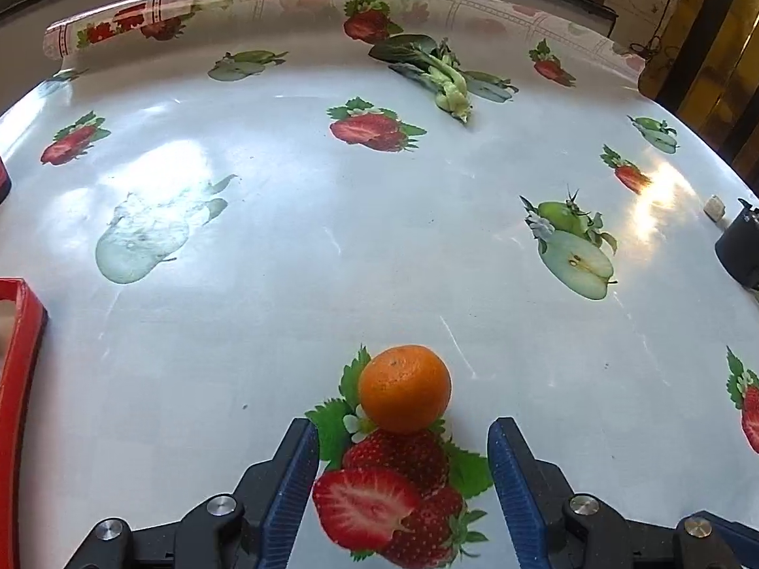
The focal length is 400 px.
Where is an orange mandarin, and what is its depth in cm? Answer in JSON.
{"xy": [404, 389], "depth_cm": 14.2}
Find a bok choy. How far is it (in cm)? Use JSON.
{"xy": [436, 68], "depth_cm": 34.0}
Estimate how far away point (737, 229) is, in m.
0.272
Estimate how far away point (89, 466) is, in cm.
12.2
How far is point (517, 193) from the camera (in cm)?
26.9
